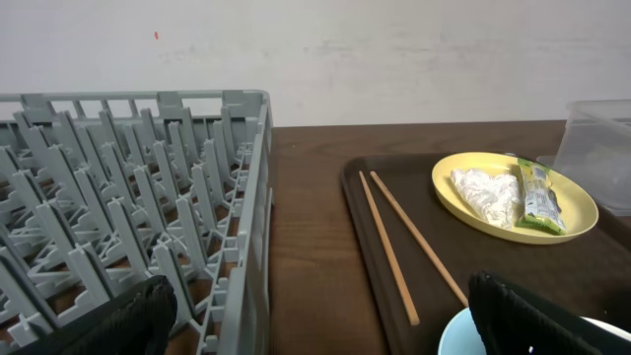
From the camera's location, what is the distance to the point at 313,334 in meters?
0.25

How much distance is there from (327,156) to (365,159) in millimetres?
62

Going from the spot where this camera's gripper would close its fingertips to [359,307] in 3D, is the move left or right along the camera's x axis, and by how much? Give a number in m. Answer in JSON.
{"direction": "right", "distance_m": 0.036}

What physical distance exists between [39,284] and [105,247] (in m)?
0.06

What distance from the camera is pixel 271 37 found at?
530 mm

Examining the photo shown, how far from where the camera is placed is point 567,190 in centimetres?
40.0

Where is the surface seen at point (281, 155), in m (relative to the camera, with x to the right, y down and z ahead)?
(-0.058, -0.037, 0.508)

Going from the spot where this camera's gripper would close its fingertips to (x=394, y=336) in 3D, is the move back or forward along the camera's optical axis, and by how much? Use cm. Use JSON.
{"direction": "forward", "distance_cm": 15.4}

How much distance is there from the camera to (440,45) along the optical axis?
55.8 cm

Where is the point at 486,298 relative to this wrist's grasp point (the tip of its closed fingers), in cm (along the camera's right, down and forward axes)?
(4.5, -0.3, -1.3)

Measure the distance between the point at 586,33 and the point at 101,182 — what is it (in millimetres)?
819

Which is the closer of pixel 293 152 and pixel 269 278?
pixel 269 278

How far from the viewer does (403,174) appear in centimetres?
45.7

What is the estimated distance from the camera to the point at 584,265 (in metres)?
0.32

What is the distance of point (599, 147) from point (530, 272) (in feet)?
0.67

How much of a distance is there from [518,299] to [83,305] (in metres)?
0.31

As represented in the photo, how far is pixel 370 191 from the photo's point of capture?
0.42 metres

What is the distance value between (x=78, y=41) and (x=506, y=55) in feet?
2.40

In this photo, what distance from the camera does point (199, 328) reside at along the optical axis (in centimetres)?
24.5

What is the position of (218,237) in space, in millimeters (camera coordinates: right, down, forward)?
(-104, 61, 334)

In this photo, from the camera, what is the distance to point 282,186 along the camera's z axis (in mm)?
430

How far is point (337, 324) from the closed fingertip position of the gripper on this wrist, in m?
0.18

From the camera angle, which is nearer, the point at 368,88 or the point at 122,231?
the point at 122,231

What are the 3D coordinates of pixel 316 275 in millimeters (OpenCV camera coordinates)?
(-1, 92, 303)

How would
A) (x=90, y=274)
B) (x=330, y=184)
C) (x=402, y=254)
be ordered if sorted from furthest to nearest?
(x=330, y=184), (x=402, y=254), (x=90, y=274)

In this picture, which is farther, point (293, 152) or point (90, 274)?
point (293, 152)

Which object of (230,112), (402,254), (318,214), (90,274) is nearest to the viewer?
(90,274)
